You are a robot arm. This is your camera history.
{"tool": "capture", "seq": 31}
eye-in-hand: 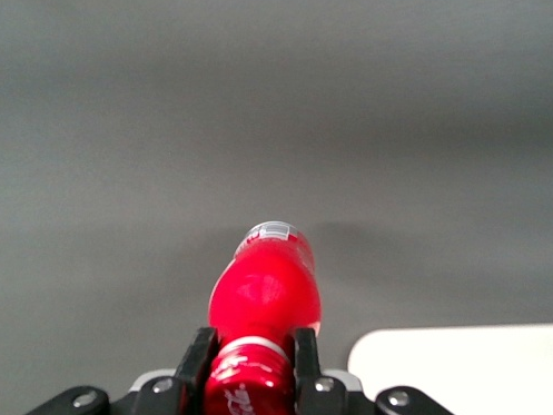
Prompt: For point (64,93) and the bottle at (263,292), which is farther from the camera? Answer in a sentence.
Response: Between point (64,93) and the bottle at (263,292), the one lying at greater depth is point (64,93).

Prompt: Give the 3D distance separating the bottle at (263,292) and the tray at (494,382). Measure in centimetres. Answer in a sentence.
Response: The real-world distance between the bottle at (263,292) and the tray at (494,382) is approximately 29.5 cm.

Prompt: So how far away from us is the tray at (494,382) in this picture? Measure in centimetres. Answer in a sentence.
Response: The z-distance from the camera to the tray at (494,382) is 36.0 cm.

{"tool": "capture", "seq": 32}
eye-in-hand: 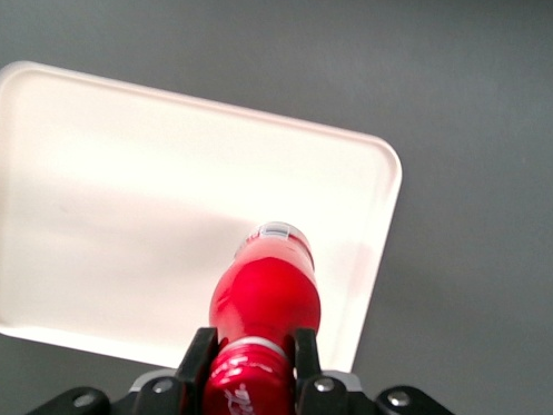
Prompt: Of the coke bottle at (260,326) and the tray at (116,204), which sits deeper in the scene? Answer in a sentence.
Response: Between the coke bottle at (260,326) and the tray at (116,204), the one lying at greater depth is the tray.

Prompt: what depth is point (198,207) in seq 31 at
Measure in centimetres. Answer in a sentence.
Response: Point (198,207) in seq 31 sits 35.7 cm from the camera.

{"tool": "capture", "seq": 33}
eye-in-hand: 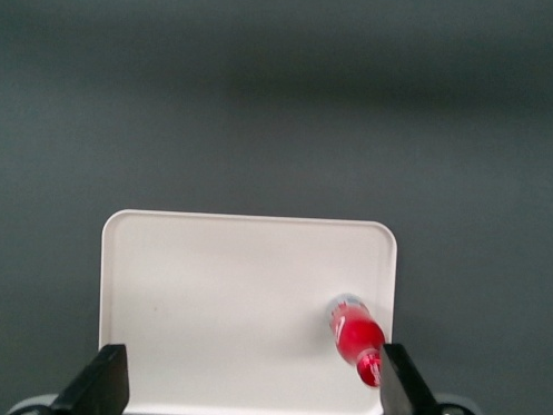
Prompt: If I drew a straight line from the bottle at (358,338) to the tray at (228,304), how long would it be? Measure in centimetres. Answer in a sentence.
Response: A straight line from the bottle at (358,338) to the tray at (228,304) would be 19.1 cm long.

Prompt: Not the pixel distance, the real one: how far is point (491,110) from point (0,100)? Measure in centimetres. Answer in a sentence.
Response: The Euclidean distance from point (491,110) to point (0,100) measures 62.3 cm.

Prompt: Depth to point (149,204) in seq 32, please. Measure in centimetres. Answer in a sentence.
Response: The distance between the lens and point (149,204) in seq 32 is 40.7 cm.

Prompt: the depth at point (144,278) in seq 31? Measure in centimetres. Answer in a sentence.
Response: The distance from the camera to point (144,278) in seq 31 is 36.6 cm.

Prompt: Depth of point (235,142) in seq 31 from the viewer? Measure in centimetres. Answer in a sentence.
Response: In camera coordinates, point (235,142) in seq 31 has a depth of 35.0 cm.

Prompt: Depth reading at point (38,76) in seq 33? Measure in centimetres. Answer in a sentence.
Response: Point (38,76) in seq 33 appears at a camera distance of 53.6 cm.

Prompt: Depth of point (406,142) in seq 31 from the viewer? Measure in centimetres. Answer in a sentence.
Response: Seen from the camera, point (406,142) in seq 31 lies at a depth of 34.4 cm.

